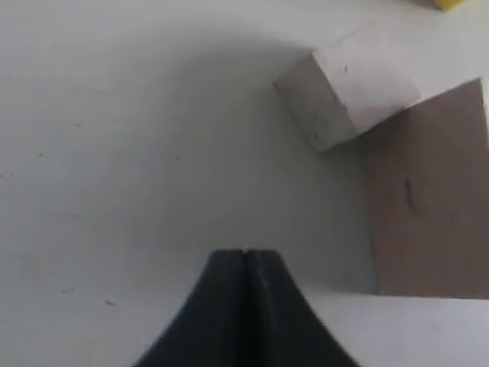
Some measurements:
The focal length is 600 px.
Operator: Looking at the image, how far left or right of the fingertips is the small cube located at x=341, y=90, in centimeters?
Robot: 4 centimetres right
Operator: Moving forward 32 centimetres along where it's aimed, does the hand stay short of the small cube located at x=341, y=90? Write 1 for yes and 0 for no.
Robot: 0
